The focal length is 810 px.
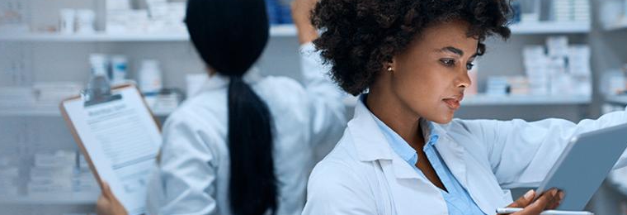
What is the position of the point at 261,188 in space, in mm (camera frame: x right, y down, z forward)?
(-156, 243, 2441)

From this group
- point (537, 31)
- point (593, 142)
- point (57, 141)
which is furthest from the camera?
point (537, 31)

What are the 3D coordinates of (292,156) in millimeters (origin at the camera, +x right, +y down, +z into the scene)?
(-68, 158, 2610)

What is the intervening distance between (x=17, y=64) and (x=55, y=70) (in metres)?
0.77

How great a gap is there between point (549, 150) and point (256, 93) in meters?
1.08

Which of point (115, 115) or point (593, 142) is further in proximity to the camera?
point (115, 115)

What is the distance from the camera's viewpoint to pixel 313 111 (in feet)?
9.18

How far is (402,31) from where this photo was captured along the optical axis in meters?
1.48

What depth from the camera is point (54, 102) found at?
7.49 ft

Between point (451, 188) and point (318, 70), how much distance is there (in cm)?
143

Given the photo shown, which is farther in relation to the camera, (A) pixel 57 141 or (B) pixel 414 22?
(A) pixel 57 141

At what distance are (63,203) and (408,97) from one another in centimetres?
138

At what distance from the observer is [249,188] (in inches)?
95.7

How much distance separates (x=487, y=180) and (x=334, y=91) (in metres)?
1.34

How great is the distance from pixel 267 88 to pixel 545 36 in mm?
2121

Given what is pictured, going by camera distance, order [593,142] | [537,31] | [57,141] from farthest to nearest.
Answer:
1. [537,31]
2. [57,141]
3. [593,142]

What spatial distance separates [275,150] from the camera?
8.38 ft

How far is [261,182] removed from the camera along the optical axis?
2.44 metres

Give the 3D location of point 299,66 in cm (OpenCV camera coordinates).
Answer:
(-7, -22, 433)

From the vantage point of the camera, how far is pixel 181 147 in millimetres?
2380

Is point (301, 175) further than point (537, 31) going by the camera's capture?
No

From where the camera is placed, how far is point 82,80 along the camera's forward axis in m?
3.14

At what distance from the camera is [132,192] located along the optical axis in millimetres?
2589
